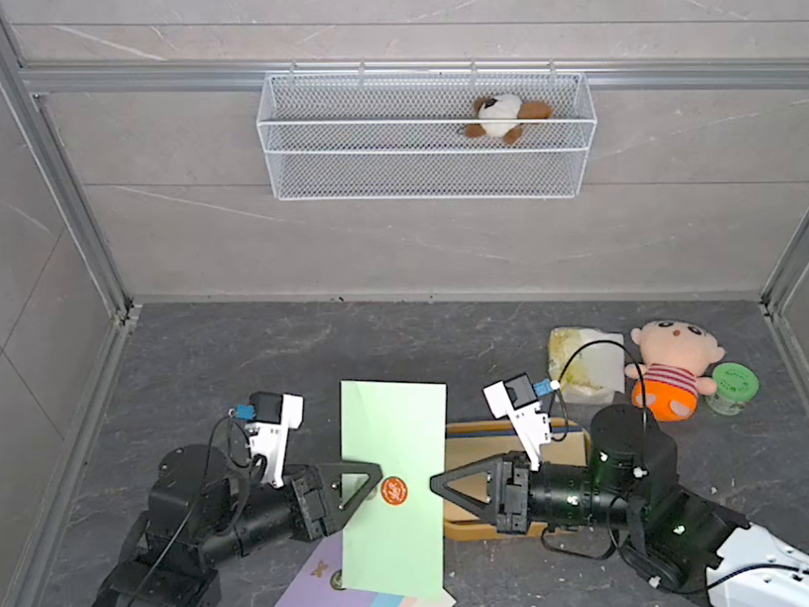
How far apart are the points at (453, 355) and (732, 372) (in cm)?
43.8
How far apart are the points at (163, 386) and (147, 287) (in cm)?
23.0
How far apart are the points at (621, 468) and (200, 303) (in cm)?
86.9
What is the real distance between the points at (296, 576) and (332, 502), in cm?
31.0
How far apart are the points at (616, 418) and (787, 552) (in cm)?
16.4
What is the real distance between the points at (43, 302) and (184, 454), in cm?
58.3
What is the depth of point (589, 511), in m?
0.624
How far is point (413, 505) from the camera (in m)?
0.696
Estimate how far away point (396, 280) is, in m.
1.249
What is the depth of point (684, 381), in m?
1.036
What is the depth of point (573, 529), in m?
0.659
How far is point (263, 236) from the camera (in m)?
1.169
